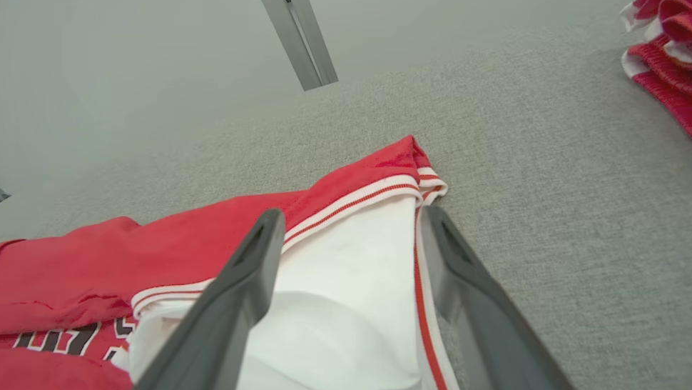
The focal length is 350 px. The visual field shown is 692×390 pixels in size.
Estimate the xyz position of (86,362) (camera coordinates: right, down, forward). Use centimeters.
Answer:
(-14.9, 9.6, 19.5)

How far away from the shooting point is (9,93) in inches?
29.54

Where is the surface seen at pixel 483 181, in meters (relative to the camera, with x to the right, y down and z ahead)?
(0.077, -0.007, 0.199)

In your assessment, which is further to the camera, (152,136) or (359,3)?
(152,136)

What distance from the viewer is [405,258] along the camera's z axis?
6.18 inches

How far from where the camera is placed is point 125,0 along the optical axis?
0.606m

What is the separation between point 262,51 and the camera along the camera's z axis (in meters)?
0.660

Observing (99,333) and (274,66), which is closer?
(99,333)

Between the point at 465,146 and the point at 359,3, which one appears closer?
the point at 465,146

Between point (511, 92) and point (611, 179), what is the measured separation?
0.342ft

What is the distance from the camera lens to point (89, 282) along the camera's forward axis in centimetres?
22.3

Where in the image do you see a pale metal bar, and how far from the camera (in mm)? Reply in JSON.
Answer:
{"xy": [280, 5], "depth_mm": 604}

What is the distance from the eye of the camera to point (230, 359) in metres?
0.070

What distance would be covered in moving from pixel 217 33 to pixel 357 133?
50.6 cm

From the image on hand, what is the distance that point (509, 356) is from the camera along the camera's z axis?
0.065m

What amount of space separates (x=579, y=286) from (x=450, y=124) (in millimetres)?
136

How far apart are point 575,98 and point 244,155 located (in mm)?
257

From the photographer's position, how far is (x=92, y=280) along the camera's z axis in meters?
0.225
